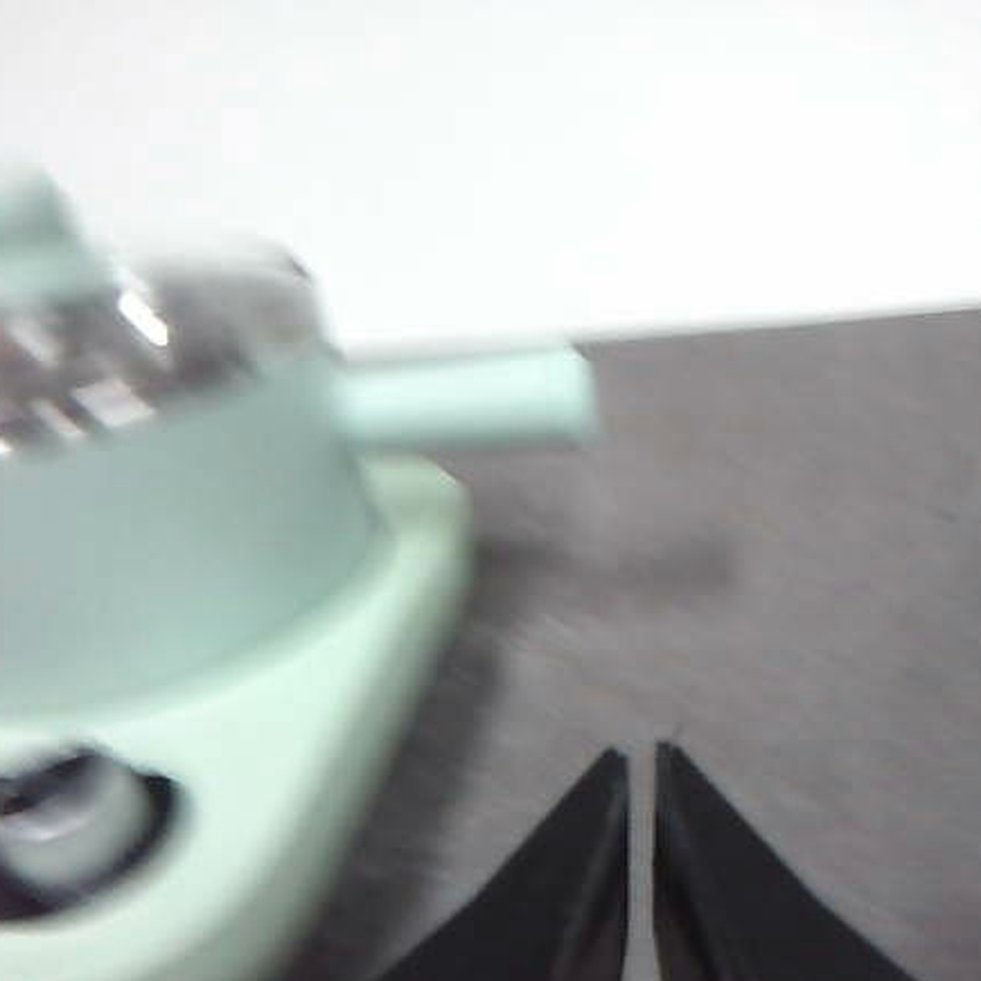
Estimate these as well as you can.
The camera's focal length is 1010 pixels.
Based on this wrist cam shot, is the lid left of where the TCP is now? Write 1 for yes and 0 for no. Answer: 1
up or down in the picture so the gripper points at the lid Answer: Up.
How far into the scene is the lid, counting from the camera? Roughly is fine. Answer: Approx. 288 millimeters.
